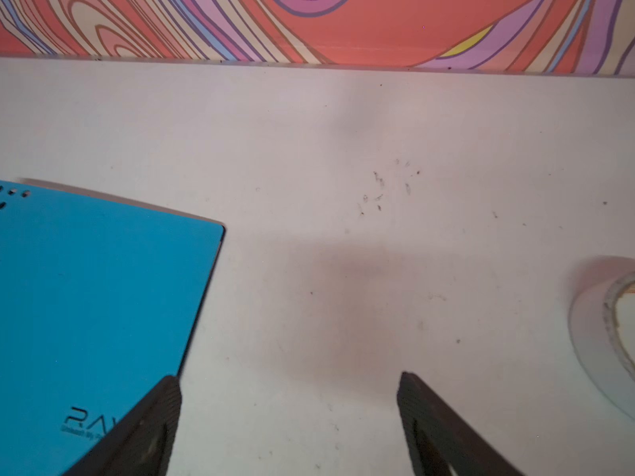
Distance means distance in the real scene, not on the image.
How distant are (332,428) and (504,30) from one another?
1.381 ft

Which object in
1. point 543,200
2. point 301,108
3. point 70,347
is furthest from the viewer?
point 301,108

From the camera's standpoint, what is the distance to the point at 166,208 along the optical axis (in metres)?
0.243

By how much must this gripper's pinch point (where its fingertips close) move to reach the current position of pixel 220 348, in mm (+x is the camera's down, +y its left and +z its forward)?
(27, 61, 99)

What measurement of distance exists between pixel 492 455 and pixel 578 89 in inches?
15.96

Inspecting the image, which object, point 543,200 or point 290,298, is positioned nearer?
point 290,298

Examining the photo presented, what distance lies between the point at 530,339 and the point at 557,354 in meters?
0.016

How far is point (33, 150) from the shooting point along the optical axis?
268 millimetres

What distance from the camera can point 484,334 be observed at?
0.680 feet

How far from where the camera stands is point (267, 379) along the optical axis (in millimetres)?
185

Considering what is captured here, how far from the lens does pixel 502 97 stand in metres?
0.317

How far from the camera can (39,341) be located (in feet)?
0.581

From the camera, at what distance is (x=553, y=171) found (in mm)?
274

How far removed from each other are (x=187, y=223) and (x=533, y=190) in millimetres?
314

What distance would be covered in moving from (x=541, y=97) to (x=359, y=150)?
0.209 meters

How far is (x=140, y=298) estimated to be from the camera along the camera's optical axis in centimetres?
20.1

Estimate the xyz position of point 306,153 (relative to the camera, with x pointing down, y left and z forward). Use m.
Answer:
(-0.082, 0.013, 0.276)

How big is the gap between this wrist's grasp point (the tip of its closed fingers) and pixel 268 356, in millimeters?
106

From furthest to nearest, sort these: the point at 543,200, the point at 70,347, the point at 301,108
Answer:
1. the point at 301,108
2. the point at 543,200
3. the point at 70,347

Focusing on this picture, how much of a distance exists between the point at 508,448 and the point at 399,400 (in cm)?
13.7

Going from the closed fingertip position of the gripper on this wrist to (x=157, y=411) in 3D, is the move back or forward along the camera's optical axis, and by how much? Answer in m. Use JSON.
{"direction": "back", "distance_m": 0.021}

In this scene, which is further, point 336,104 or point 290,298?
point 336,104

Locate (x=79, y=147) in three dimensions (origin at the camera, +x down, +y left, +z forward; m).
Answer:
(-0.096, 0.270, 0.271)

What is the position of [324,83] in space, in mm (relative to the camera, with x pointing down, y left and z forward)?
(-175, -6, 325)

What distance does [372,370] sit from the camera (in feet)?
0.630

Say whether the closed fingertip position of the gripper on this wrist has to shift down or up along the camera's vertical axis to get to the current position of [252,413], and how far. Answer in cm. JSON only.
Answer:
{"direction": "down", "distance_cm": 6.1}
